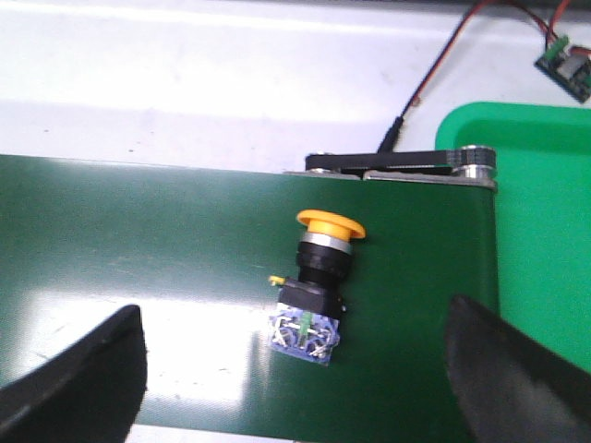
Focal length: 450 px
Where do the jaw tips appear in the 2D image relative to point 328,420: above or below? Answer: above
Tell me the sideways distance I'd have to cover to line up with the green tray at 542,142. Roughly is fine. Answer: right 180 millimeters
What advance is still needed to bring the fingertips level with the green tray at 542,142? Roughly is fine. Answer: approx. 239 millimeters
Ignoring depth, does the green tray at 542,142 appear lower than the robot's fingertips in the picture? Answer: no
